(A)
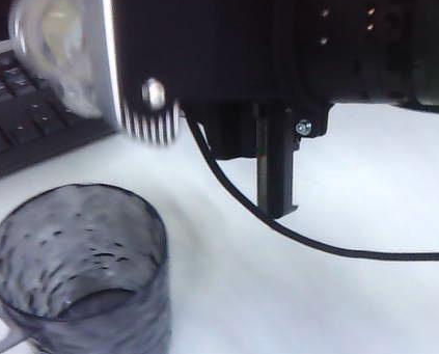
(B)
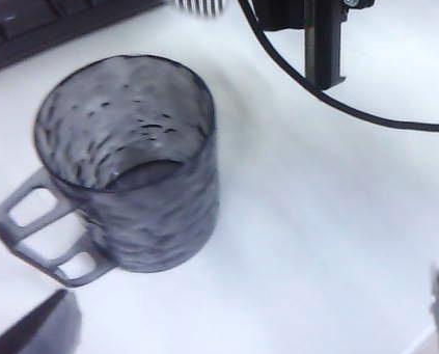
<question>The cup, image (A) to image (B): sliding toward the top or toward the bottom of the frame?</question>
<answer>toward the top</answer>
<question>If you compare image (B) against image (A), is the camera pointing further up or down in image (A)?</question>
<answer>up</answer>
